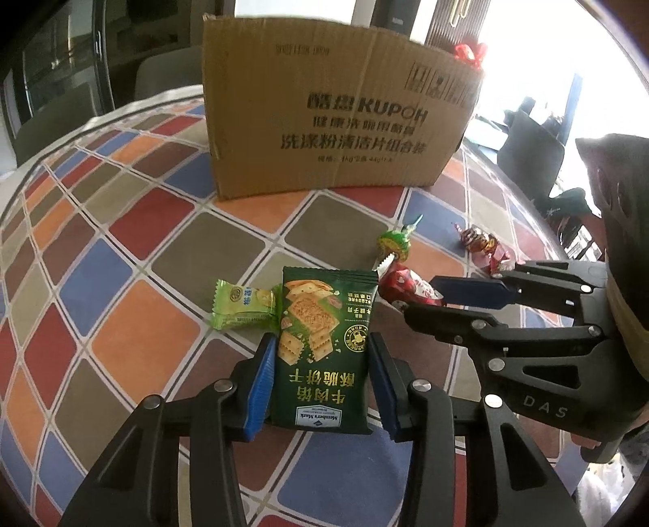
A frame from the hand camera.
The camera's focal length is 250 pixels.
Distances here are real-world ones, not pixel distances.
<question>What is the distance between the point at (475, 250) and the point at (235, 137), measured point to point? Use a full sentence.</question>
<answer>A straight line from the point at (475, 250) to the point at (235, 137) would be 22.6 cm long.</answer>
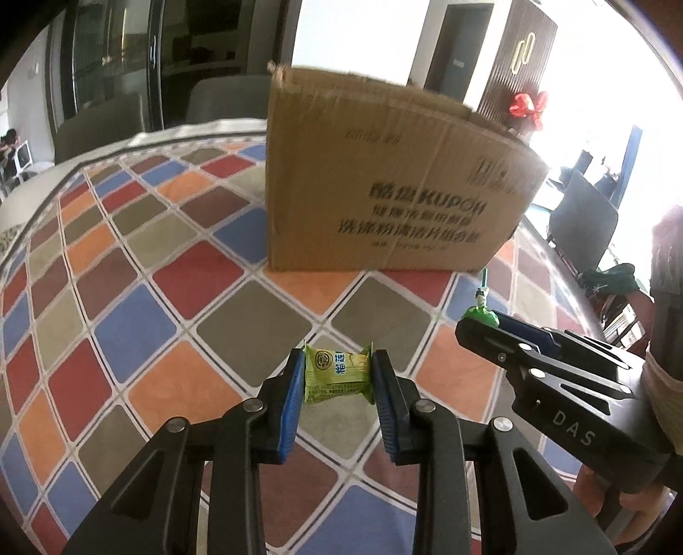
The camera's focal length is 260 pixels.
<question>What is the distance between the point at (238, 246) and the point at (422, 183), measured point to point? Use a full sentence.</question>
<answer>A straight line from the point at (238, 246) to the point at (422, 183) would be 17.0 cm long.</answer>
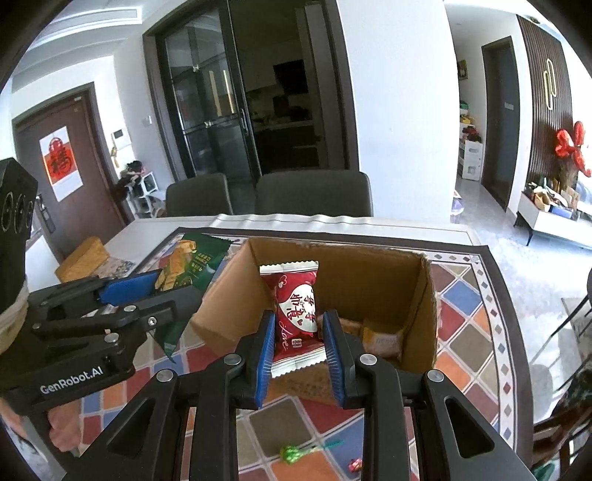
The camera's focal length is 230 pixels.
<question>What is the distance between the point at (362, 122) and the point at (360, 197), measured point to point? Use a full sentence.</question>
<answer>A straight line from the point at (362, 122) to the point at (360, 197) would be 72.5 cm long.</answer>
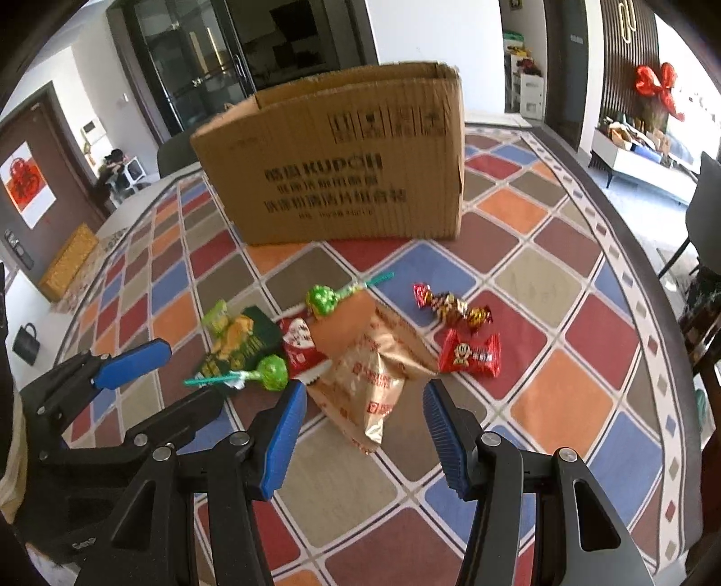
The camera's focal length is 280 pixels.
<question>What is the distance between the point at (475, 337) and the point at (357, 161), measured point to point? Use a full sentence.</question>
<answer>A straight line from the point at (475, 337) to the point at (357, 161) would be 15.8 cm long.</answer>
